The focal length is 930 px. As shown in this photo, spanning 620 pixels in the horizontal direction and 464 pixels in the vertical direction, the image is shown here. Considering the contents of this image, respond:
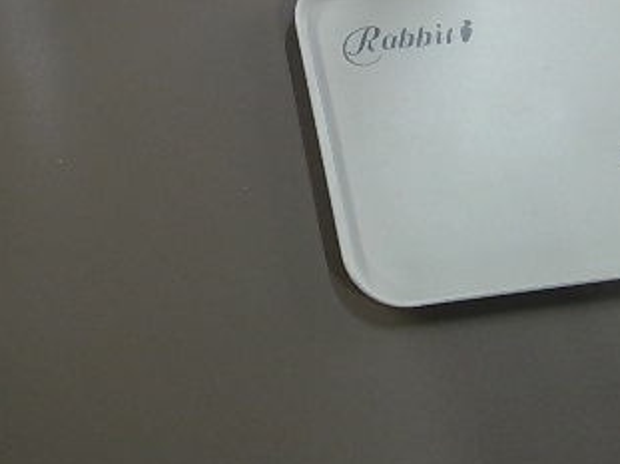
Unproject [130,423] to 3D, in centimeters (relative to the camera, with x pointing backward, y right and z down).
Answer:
(-48.6, -9.3, 9.9)

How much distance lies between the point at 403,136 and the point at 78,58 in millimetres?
204

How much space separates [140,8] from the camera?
57.0 cm

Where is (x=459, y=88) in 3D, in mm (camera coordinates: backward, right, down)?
(-582, 93, -90)

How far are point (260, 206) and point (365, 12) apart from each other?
151mm

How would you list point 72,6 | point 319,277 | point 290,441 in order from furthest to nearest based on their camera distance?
point 72,6 → point 319,277 → point 290,441

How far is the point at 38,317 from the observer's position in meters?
0.496

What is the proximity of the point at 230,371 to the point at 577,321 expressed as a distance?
0.652 ft

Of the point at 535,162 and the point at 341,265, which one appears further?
the point at 535,162

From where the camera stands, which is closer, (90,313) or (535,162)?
(90,313)

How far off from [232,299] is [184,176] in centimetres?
7.9

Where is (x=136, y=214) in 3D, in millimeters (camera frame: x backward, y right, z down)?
(-524, -99, -10)

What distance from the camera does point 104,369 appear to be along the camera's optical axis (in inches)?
19.39

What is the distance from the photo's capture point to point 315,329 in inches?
20.39

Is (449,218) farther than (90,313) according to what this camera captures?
Yes

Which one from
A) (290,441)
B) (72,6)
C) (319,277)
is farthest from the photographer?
(72,6)

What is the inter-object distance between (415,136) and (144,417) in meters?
0.230

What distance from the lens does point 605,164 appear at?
0.579 metres

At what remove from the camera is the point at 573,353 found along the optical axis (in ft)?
1.758

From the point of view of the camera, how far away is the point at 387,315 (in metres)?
0.527

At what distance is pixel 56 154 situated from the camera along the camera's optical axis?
0.529 meters

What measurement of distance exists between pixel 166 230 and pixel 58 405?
0.366ft

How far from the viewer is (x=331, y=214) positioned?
1.778ft
